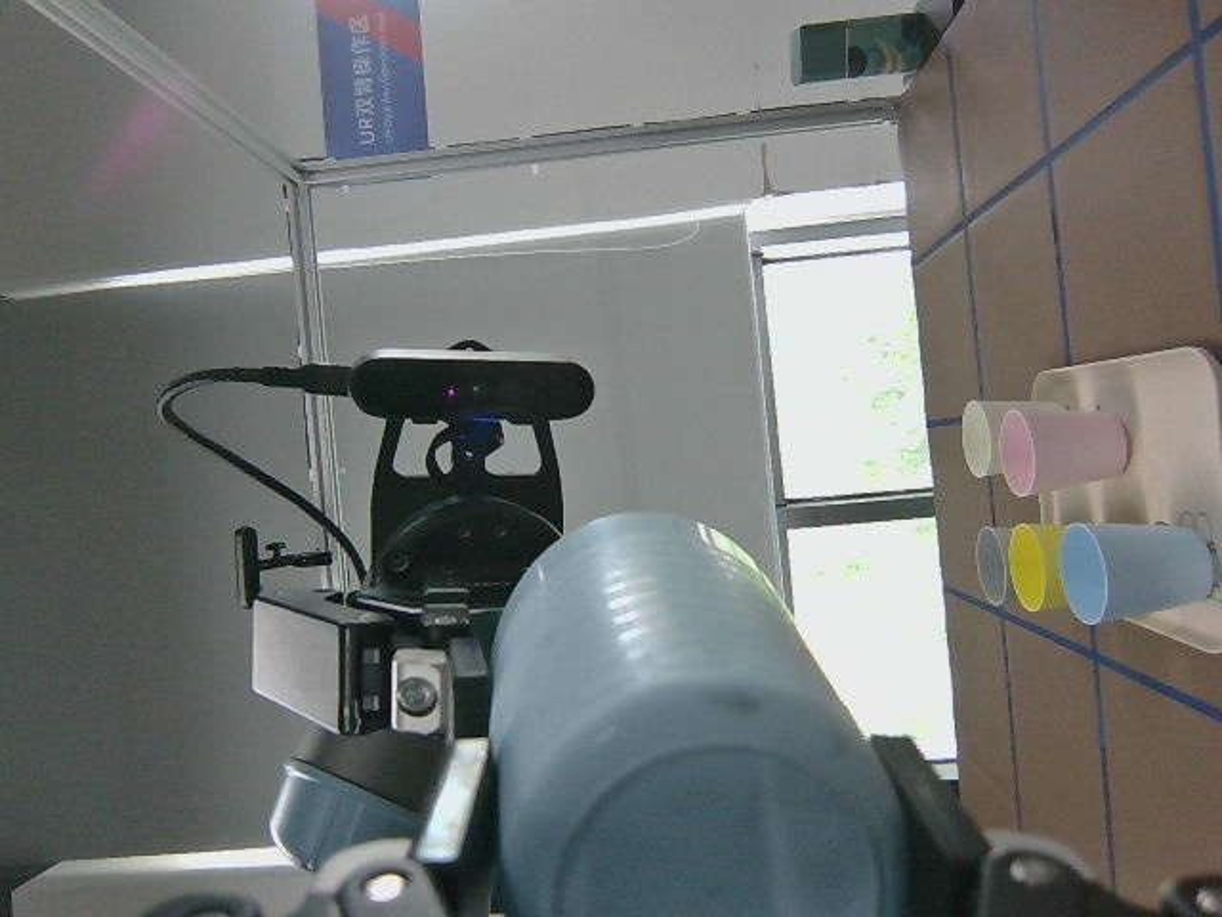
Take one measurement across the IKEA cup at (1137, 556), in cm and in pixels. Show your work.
Actual size: about 6.5 cm
Opposite edges: (1137, 524), (1137, 614)
Apparent size = 614 - 524 = 90 px
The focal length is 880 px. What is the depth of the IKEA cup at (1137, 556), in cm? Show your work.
Distance = focal length * actual size / apparent size = 880 * 6.5 / 90 = 63.6 cm
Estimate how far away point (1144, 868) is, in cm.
79.7
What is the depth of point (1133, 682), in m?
0.783
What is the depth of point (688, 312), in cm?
229.3
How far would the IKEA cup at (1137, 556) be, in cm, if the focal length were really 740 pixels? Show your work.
Distance = focal length * actual size / apparent size = 740 * 6.5 / 90 = 53.4 cm
